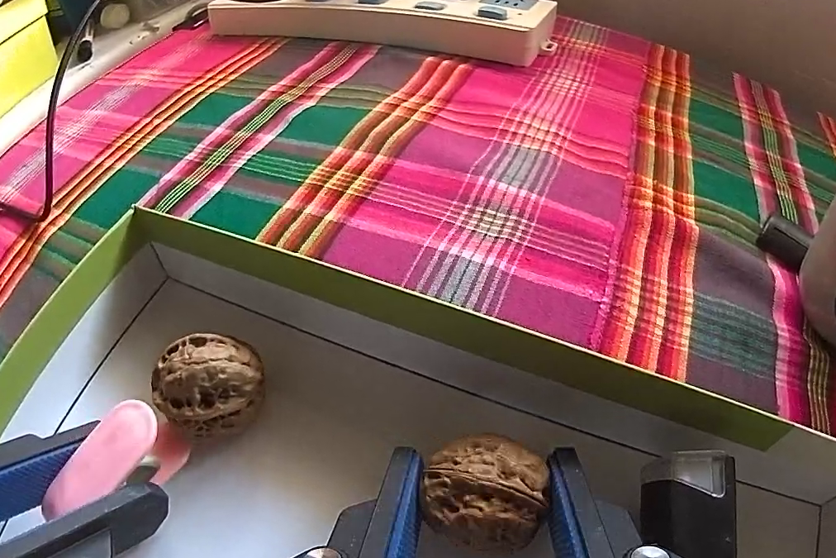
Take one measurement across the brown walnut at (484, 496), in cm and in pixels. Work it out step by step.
Physical size: about 2.6 cm
Opposite edges: (475, 549), (496, 435)
Apparent size = sqrt((496 - 475)^2 + (549 - 435)^2) = 116 px
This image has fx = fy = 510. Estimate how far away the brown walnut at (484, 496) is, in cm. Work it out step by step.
Distance from the camera = focal length * physical size / apparent size = 510 * 2.6 / 116 = 11.4 cm
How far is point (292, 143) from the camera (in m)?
0.213
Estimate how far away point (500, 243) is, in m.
0.182
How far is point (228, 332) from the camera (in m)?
0.150
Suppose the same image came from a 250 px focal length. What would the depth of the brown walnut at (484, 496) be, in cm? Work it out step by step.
Distance from the camera = focal length * physical size / apparent size = 250 * 2.6 / 116 = 5.6 cm
